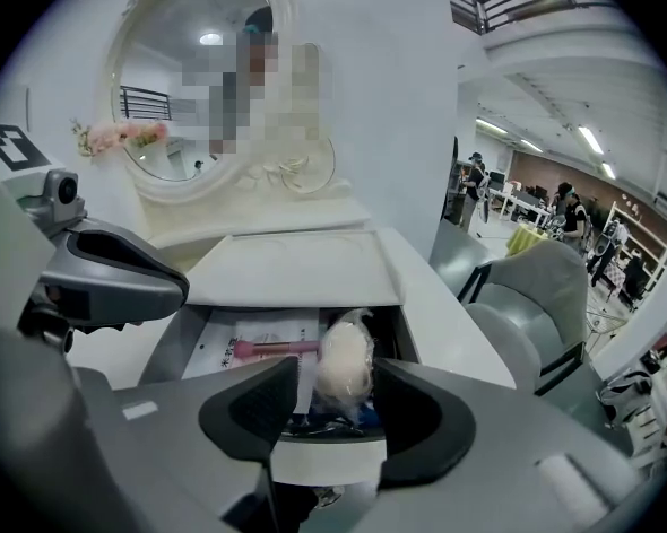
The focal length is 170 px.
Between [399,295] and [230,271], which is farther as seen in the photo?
[230,271]

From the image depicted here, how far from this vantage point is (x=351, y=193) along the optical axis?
375 millimetres

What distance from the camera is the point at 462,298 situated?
0.583 metres

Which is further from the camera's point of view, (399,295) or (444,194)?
(444,194)

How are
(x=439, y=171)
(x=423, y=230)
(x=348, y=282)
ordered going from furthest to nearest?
(x=423, y=230), (x=439, y=171), (x=348, y=282)

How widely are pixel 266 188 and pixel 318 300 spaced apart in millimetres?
311

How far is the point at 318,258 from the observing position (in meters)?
0.206

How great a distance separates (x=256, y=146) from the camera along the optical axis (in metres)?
0.286

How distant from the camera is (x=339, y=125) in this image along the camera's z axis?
295 mm

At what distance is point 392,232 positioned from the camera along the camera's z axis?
1.412 feet

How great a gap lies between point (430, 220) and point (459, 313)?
0.350m

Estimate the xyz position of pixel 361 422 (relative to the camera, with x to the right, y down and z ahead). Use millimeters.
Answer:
(22, 126, 107)

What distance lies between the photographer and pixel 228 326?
0.190 metres

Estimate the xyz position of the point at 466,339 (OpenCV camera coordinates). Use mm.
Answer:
(162, 88, 167)

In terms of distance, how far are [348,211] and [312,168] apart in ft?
0.417

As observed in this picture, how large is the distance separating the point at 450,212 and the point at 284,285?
384.7 cm

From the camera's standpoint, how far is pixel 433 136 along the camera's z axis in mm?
329
